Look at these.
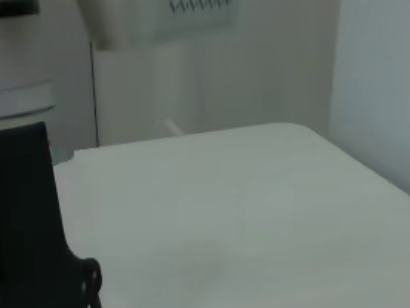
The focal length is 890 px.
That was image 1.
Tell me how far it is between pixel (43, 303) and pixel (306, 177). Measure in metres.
0.418 m.

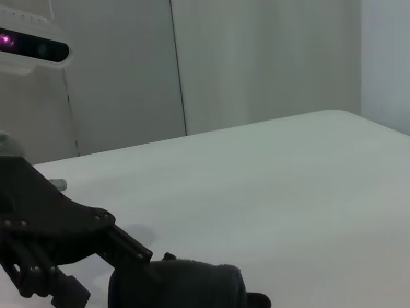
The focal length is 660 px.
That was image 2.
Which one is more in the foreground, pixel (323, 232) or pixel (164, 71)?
Pixel (323, 232).

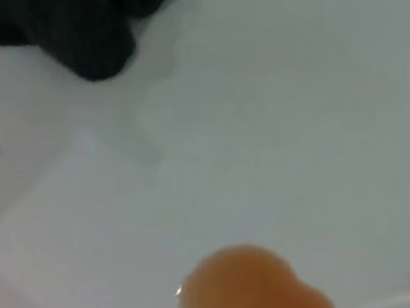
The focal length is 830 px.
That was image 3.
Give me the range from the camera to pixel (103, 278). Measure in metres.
0.260 m.

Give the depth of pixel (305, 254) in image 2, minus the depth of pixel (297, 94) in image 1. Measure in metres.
-0.611 m.

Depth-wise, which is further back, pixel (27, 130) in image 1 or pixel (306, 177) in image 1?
Pixel (306, 177) in image 1.

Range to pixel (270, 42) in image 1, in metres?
1.175 m.

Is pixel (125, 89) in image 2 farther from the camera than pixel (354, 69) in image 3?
Yes.

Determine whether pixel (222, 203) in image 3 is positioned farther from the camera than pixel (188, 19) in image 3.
No.

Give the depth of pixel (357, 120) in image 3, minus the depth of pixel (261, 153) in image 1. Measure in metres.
-0.518 m.

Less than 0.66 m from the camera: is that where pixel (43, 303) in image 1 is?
Yes.

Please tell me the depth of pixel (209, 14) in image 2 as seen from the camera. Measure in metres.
1.641 m.

